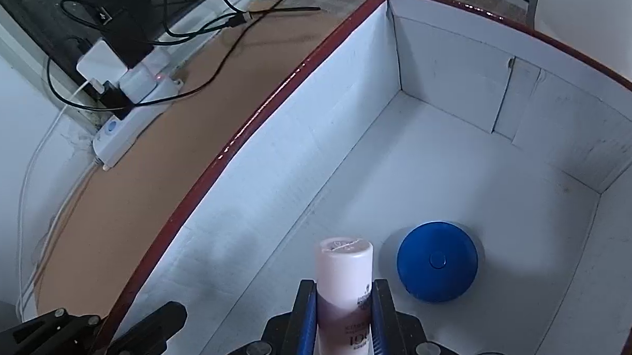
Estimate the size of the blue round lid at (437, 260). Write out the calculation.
Actual size ≈ 4.9 cm
Opposite edges: (437, 221), (437, 302)
Size in pixels = 302 - 221 = 81 px
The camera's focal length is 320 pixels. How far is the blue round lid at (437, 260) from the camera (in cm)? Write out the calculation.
Depth = focal length * actual size / size in pixels = 320 * 4.9 / 81 = 19.4 cm
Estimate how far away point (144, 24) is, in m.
0.28
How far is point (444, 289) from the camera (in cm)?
17.5
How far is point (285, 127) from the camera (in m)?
0.16
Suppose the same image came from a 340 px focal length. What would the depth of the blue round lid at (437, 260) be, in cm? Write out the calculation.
Depth = focal length * actual size / size in pixels = 340 * 4.9 / 81 = 20.6 cm
